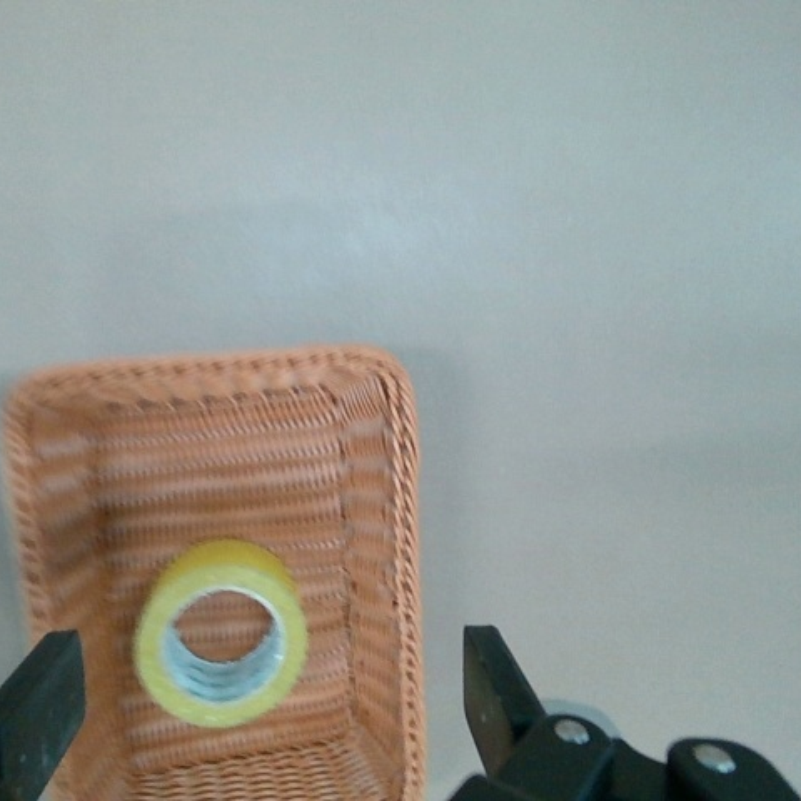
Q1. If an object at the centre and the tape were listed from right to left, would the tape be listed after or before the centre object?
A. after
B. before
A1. A.

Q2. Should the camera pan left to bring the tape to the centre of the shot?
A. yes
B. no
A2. A.

